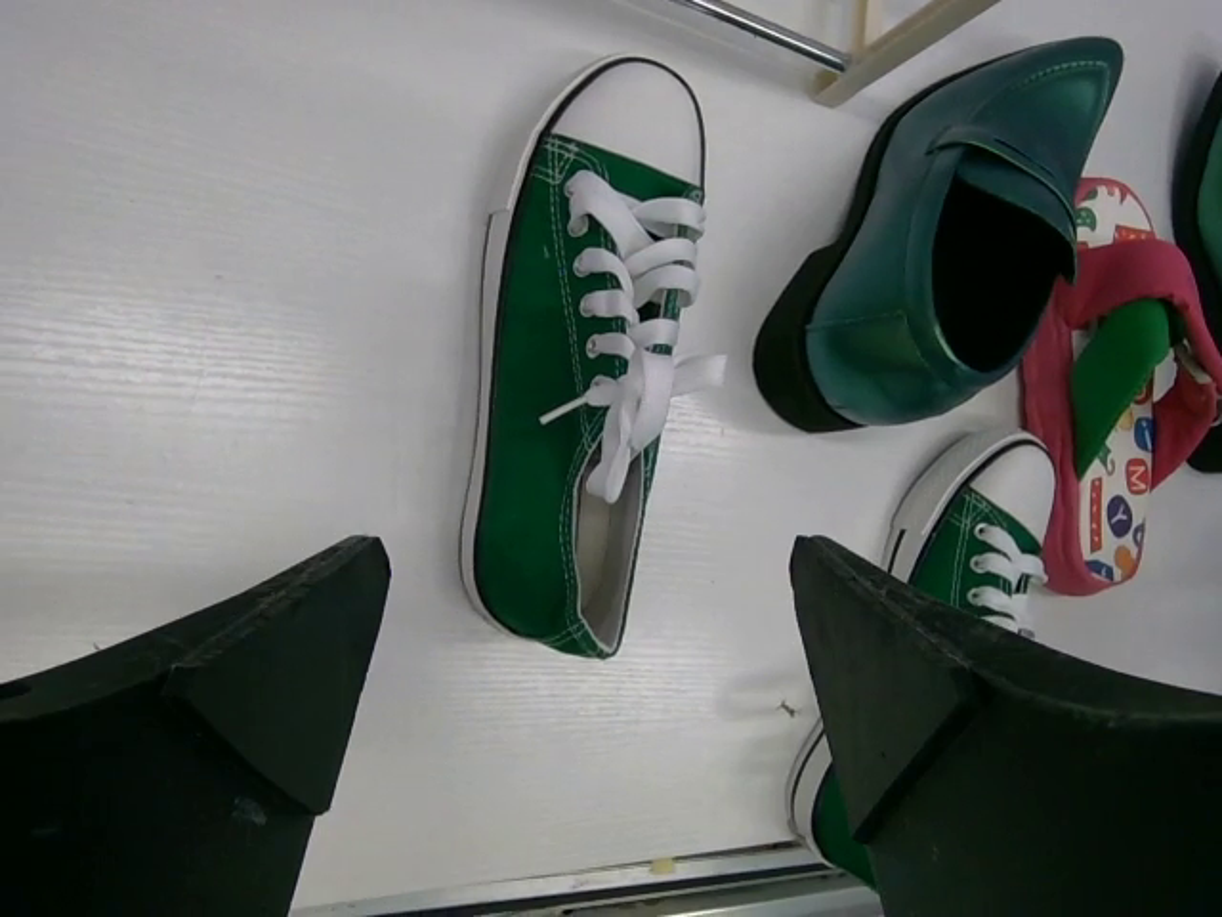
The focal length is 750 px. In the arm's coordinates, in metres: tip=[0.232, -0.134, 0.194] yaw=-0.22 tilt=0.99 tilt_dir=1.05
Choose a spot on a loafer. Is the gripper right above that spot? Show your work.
Loafer: pixel (905, 316)
Where the gripper would land: (426, 524)
Error right in the image ≈ 0.181 m
Error up in the image ≈ 0.085 m
Image right, in the arm's axes = (cos(yaw), sin(yaw)) = (cos(-0.22), sin(-0.22)) = (0.976, -0.218)
Image up, in the arm's axes = (-sin(yaw), cos(yaw)) = (0.218, 0.976)
Move = error right × image right + error up × image up = 0.181 × (0.976, -0.218) + 0.085 × (0.218, 0.976) = (0.195, 0.044) m
Target = tip + move = (0.232, -0.134) + (0.195, 0.044) = (0.427, -0.090) m
Length of the move = √(0.195² + 0.044²) = 0.200 m
Lined up (within 0.02 m)? 0.200 ≥ 0.02, so no
